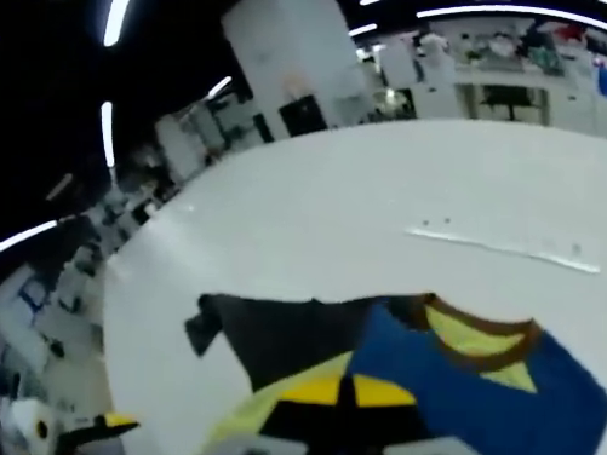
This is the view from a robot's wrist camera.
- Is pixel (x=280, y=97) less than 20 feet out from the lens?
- Yes
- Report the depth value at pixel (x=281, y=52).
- 7.4 feet
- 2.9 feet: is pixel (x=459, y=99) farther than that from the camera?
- Yes
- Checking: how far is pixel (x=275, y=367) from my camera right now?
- 0.8 feet
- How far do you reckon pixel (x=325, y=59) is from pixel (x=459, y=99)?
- 4.8 feet
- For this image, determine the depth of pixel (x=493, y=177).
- 1.2 feet
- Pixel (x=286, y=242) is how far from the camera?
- 1.6 feet
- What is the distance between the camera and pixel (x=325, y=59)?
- 7.7 feet
